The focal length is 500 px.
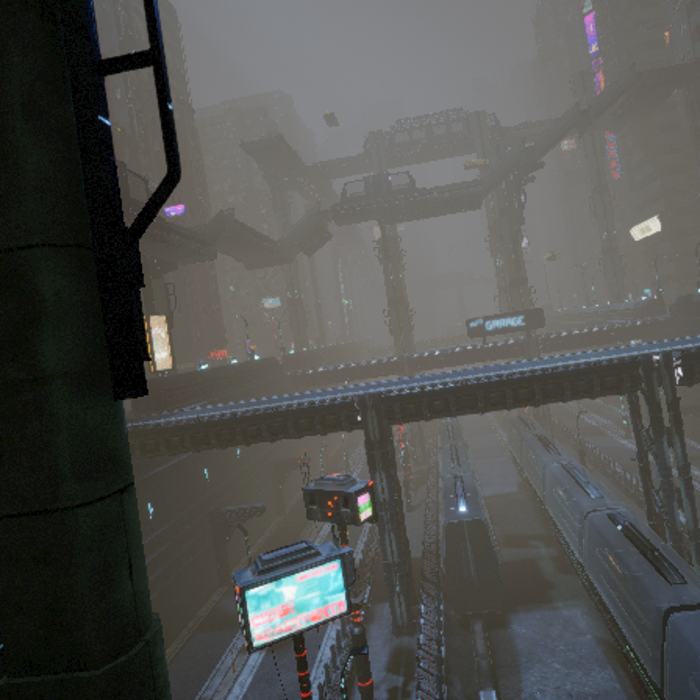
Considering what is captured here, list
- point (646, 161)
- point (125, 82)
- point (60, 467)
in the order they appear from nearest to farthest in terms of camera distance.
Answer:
1. point (60, 467)
2. point (125, 82)
3. point (646, 161)

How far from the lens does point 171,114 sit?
3.77 metres

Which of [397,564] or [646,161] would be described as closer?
[397,564]

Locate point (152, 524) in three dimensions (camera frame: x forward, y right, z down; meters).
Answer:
(28.42, -10.52, 9.27)

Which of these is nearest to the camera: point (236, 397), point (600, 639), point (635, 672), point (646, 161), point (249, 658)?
point (635, 672)

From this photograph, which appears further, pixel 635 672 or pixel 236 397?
pixel 236 397

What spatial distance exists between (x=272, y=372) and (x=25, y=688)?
158ft

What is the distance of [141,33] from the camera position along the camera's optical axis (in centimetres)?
5682

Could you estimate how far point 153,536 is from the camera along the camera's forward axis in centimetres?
2809

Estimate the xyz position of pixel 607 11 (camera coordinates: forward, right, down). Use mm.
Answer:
(68448, 38032, -50076)

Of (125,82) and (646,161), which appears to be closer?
(125,82)

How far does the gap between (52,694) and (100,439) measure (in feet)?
5.61

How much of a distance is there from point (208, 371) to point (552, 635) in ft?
91.4

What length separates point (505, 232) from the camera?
199ft

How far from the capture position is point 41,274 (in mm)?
3590

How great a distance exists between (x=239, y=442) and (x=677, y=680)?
19.5 metres

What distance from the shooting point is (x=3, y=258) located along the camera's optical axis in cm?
363

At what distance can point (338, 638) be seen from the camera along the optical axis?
963 inches

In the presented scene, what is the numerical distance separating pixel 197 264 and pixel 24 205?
61.1 metres

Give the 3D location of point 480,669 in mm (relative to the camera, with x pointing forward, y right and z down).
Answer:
(22220, 5757, 13812)

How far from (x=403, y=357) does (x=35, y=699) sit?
51095 millimetres

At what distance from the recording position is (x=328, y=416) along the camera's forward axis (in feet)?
81.3

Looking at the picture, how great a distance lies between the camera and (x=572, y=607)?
86.9 feet
